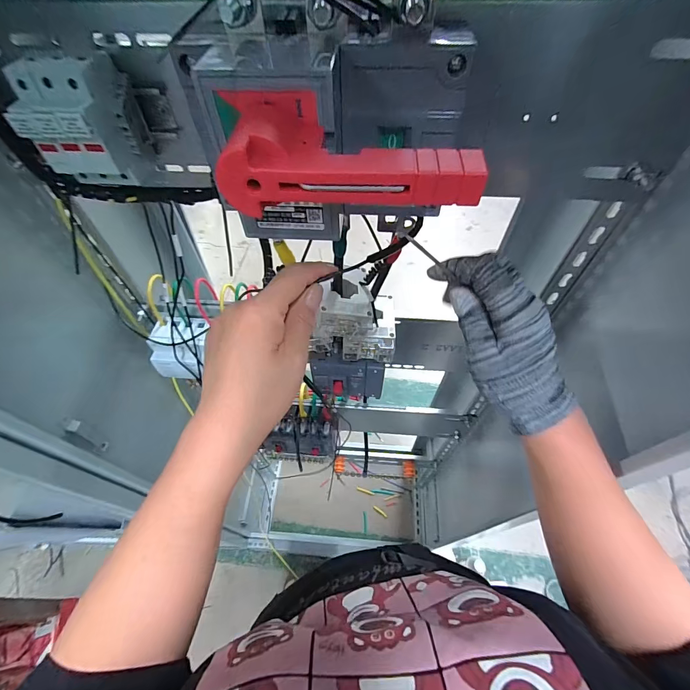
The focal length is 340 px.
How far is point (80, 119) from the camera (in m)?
0.229
